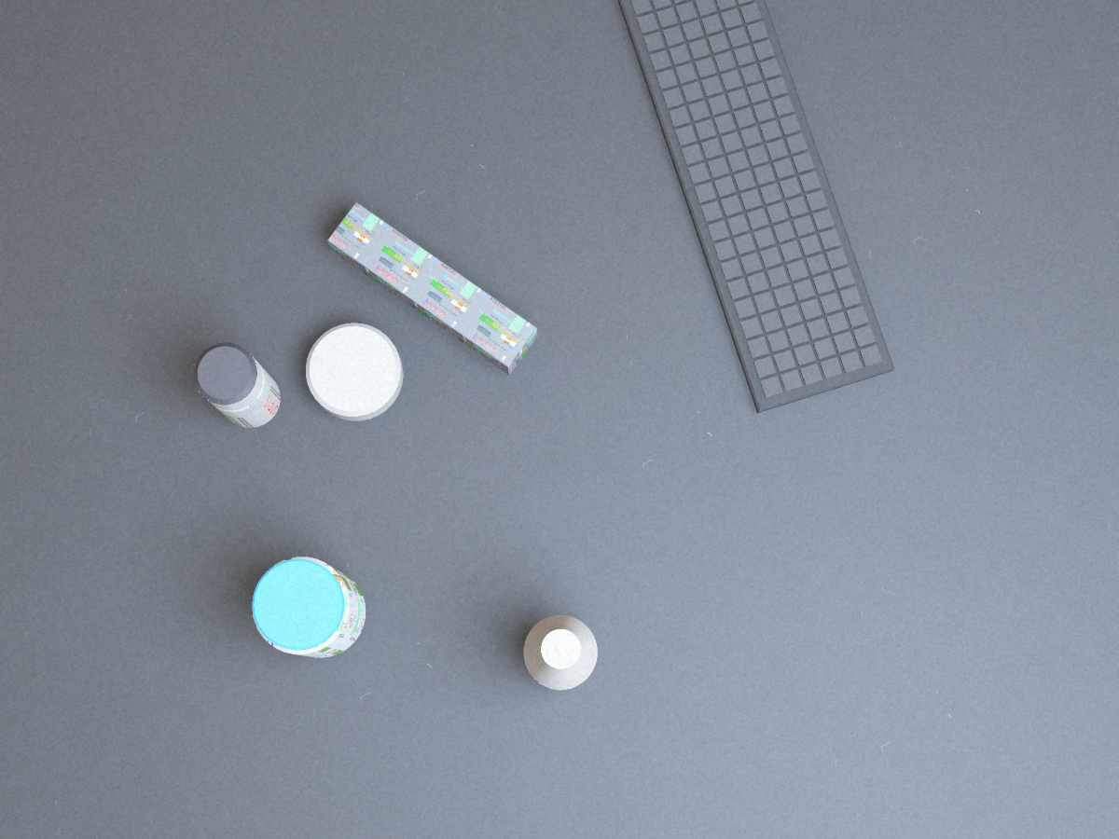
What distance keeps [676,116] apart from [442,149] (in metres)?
0.219

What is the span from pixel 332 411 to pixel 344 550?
4.94 inches

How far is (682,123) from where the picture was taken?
1.610m

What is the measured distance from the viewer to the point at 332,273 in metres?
1.604

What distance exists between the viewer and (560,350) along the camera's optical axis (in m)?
1.593

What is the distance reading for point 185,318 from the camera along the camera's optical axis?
1.597 meters

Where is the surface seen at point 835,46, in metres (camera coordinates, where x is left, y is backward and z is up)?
(-0.260, -1.640, 0.351)

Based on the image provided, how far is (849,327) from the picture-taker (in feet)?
5.193

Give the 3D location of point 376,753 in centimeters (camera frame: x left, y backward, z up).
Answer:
(16.1, -153.6, -29.4)

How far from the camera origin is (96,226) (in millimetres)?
1610

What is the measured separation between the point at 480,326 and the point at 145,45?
42.6 cm

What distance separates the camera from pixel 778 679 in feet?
5.076

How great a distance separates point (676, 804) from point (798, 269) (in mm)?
492

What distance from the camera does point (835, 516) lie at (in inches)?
61.81

